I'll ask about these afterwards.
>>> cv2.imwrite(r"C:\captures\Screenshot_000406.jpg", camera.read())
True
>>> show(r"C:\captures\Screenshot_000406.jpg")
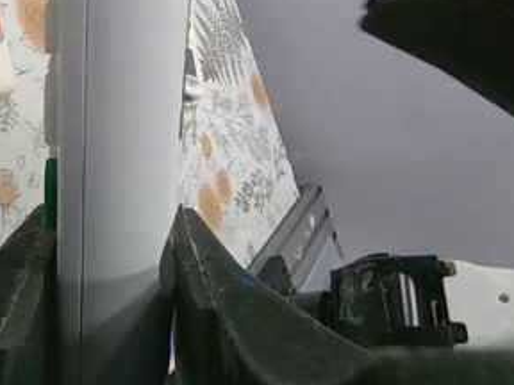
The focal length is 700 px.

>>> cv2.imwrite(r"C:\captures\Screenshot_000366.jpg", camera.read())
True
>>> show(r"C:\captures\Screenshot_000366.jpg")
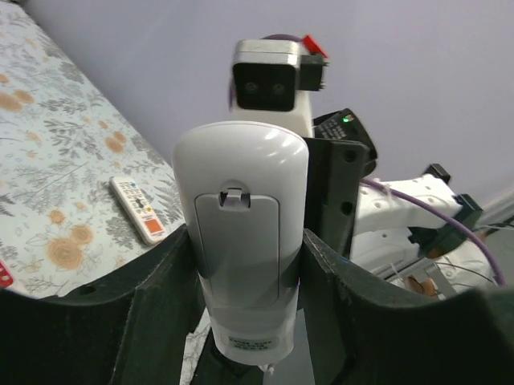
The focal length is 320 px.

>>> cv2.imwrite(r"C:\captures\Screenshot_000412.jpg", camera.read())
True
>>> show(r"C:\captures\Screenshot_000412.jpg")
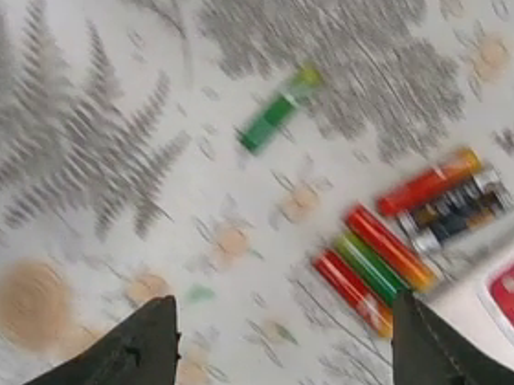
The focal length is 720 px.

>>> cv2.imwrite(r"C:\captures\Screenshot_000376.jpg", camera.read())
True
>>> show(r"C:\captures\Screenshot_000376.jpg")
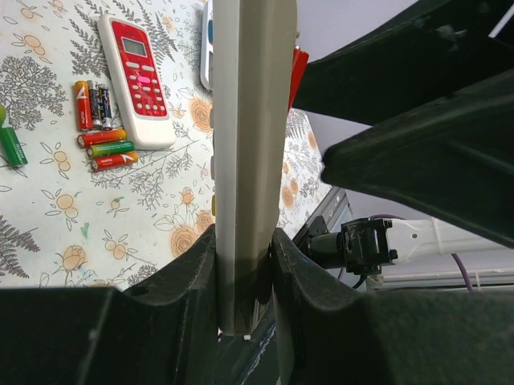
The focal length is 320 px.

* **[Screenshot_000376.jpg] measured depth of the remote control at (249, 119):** 8.1 cm.
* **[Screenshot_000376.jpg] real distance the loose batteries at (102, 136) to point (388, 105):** 23.1 cm.
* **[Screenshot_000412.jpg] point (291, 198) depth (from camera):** 30.3 cm.
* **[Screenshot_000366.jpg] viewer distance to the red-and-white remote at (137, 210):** 51.5 cm.
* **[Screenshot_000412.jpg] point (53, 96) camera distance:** 33.1 cm.
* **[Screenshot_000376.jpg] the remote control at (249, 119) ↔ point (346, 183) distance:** 3.6 cm.
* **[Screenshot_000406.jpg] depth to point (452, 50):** 20.7 cm.
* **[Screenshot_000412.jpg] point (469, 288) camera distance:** 27.0 cm.
